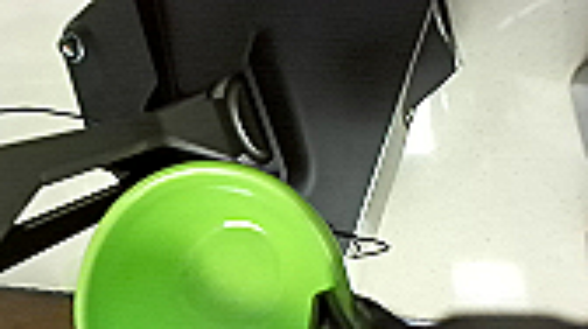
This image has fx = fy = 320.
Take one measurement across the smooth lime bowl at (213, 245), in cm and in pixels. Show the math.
Actual span ≈ 12.2 cm
Endpoints: (89, 245), (337, 245)
Apparent span = 337 - 89 = 248 px
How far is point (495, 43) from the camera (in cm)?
58.8
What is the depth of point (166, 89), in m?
0.541
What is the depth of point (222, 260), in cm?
17.8
